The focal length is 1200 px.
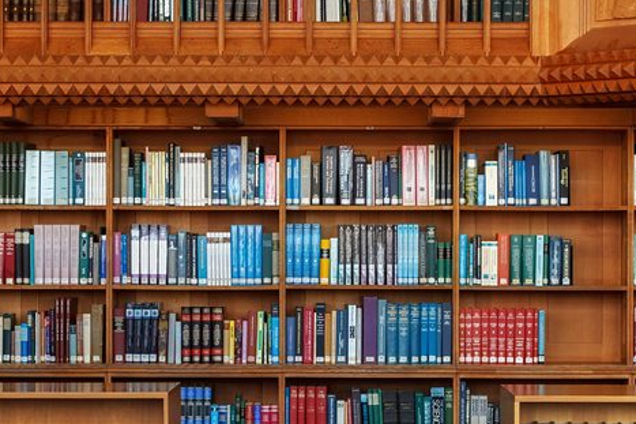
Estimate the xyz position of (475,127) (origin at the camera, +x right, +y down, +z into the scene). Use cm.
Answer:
(90, -48, 689)

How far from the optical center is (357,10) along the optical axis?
6390 mm

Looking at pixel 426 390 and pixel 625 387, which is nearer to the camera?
pixel 625 387

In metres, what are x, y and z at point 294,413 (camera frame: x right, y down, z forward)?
(-0.13, 1.14, 6.74)

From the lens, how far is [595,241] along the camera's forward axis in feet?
23.4

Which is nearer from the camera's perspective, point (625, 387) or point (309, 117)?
point (625, 387)

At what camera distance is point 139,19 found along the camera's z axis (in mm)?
6510

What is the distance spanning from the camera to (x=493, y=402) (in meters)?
6.86

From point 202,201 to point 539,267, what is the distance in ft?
6.46

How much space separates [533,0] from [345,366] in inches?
88.5

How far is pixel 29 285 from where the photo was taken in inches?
269

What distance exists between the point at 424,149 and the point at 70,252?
2110 millimetres

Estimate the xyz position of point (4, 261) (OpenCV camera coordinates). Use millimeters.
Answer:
(-1796, 281, 6876)

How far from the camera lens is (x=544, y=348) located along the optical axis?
694 centimetres

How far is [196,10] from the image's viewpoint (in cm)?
659

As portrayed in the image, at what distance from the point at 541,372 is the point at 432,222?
3.56 feet

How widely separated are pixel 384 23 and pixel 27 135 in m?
2.25

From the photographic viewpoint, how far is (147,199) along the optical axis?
6873mm

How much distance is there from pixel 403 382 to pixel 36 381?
6.94ft

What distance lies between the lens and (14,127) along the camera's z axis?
275 inches
